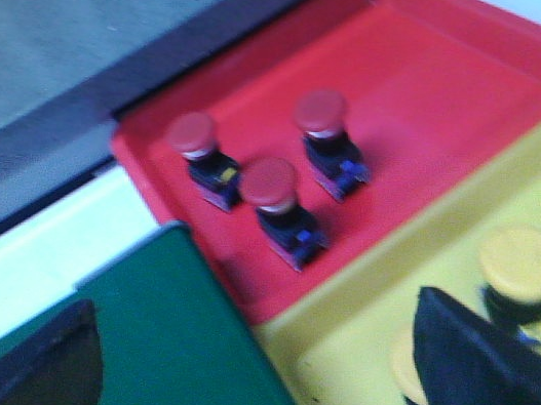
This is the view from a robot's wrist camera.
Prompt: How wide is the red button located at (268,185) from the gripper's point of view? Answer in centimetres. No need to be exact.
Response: Around 3 centimetres

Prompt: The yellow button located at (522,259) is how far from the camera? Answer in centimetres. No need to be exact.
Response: Around 24 centimetres

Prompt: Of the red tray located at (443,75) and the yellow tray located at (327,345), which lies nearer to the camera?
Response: The yellow tray

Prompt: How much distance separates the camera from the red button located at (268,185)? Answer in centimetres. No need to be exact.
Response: Around 31 centimetres

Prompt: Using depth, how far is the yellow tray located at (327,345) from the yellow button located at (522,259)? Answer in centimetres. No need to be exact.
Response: Around 13 centimetres

